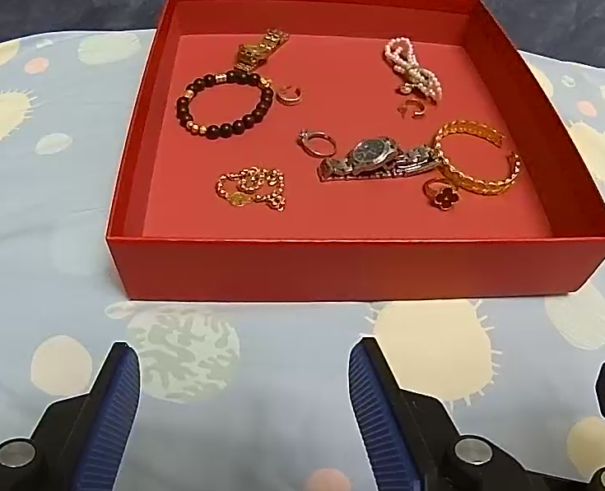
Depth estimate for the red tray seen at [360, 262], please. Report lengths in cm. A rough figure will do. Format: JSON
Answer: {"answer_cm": 21}
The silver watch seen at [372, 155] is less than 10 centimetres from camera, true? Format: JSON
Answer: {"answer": false}
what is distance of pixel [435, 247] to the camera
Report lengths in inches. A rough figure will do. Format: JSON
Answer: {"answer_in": 8}
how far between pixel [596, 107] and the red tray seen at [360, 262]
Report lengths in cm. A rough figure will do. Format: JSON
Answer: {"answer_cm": 31}
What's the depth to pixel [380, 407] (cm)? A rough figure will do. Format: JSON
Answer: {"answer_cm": 10}
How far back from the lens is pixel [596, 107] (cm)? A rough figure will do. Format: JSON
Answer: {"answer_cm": 38}
